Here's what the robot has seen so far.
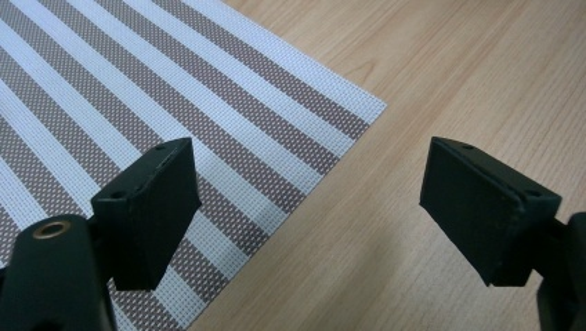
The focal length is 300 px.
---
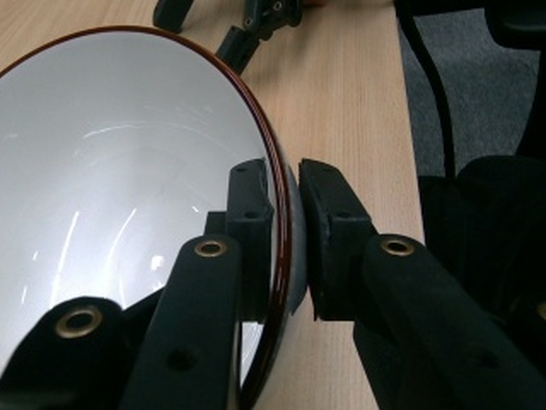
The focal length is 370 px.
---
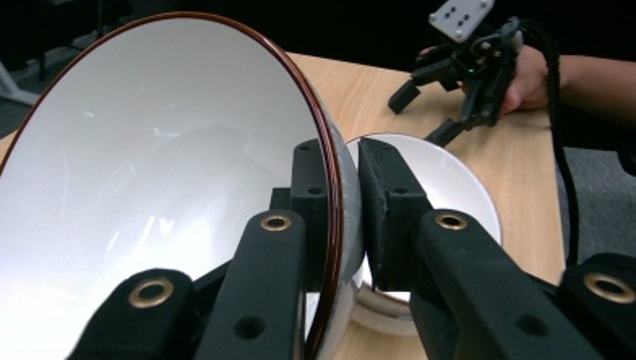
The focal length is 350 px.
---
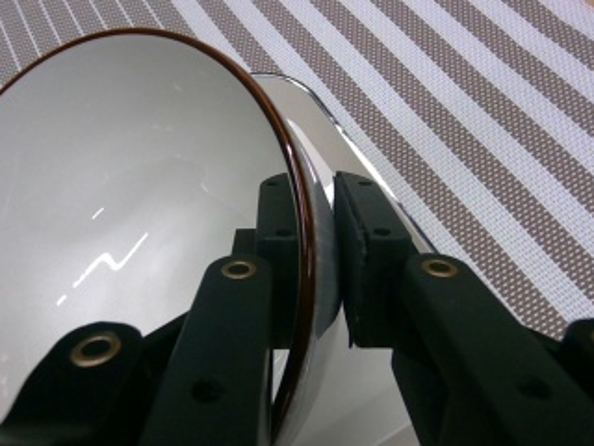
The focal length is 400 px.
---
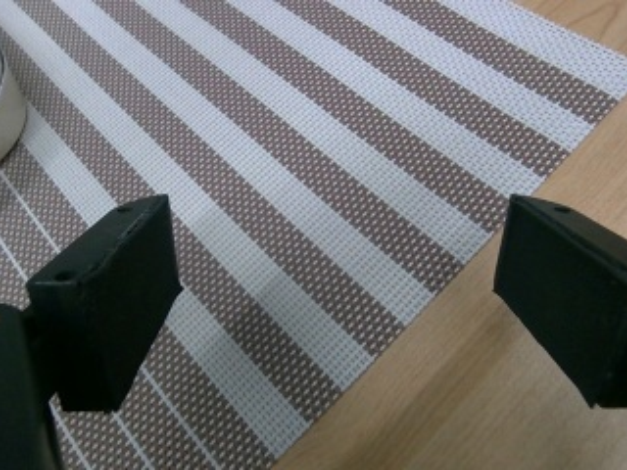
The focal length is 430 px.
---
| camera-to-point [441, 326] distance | 10.8 centimetres |
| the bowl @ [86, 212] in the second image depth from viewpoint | 17.7 centimetres |
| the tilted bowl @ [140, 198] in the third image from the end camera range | 18.1 centimetres |
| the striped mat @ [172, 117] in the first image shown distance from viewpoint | 14.7 centimetres |
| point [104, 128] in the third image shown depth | 16.9 centimetres |
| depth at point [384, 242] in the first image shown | 11.9 centimetres |
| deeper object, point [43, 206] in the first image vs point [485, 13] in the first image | point [485, 13] in the first image |
